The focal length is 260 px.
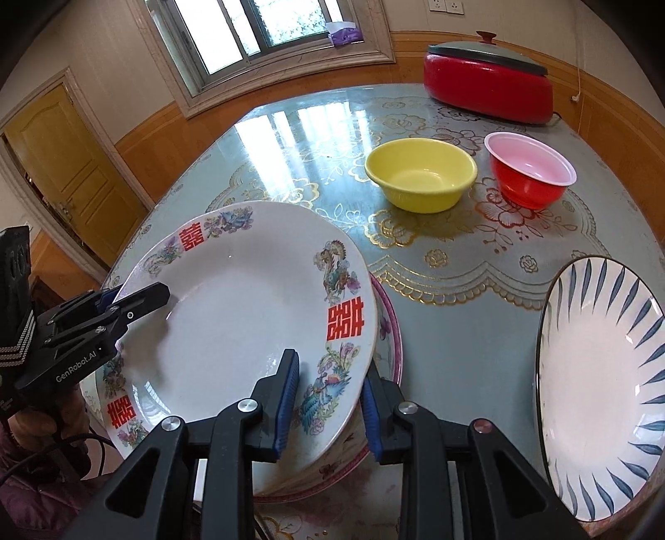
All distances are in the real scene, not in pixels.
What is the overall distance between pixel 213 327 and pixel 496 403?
0.20m

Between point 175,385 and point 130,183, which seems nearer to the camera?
point 175,385

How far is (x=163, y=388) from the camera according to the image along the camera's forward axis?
14.2cm

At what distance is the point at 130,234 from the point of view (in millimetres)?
1959

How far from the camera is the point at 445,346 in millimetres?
166

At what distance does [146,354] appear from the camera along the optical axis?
15.3cm

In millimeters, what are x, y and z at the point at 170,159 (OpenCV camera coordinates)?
(-1319, -1090, 1659)

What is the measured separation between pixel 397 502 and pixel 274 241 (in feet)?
0.64

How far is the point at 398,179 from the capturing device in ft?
0.89

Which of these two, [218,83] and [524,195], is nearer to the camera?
[524,195]

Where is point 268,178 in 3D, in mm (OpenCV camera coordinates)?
(-89, -168, 357)

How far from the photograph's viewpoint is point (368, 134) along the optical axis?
14.60 inches

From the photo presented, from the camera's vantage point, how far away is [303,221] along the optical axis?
0.531 ft

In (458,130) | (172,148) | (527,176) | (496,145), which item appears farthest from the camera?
(172,148)

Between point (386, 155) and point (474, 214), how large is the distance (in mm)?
117

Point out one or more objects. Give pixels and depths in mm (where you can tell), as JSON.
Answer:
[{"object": "grey lid", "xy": [488, 54]}, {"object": "pink-rimmed plate", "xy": [388, 332], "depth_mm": 151}, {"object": "yellow bowl", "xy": [419, 174], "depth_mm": 267}, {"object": "red bowl", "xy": [530, 174]}, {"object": "yellow door", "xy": [66, 158]}]

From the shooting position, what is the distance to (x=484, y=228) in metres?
0.21

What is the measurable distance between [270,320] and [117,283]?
0.38 metres
